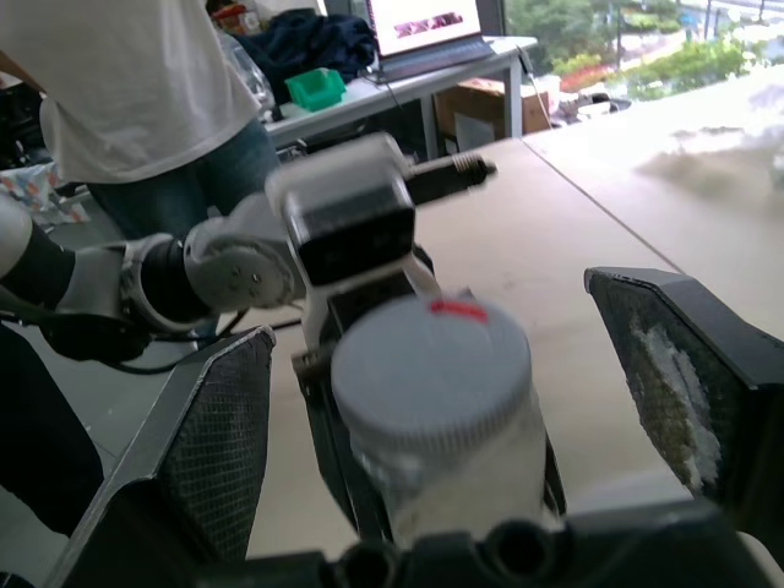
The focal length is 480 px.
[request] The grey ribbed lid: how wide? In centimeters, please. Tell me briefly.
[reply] A grasp on the grey ribbed lid requires a jaw opening of about 4.3cm.
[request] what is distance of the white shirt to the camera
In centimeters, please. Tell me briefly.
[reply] The estimated depth of the white shirt from the camera is 95.5cm.
